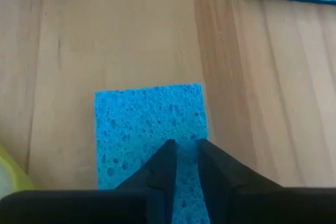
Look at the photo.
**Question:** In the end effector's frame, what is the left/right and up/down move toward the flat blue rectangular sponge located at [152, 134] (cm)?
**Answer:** Left 2.0 centimetres, then up 0.6 centimetres.

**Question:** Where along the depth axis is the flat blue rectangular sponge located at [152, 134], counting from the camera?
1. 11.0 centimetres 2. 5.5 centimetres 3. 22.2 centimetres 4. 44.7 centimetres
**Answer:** 1.

